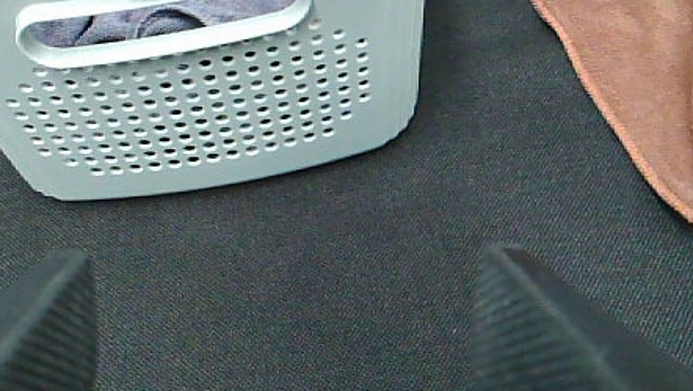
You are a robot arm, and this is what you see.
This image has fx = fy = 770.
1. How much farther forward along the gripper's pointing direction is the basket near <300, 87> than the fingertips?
10.0 in
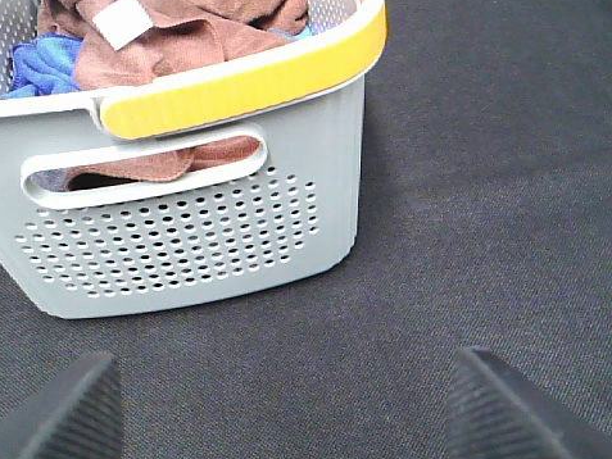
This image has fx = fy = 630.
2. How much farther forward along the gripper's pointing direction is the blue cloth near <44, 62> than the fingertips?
15.8 in
